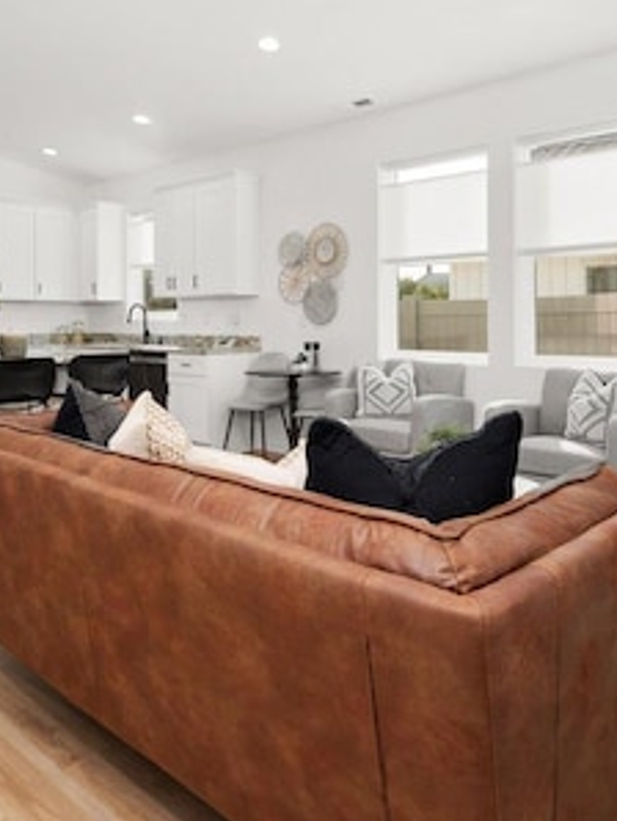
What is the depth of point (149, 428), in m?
2.082
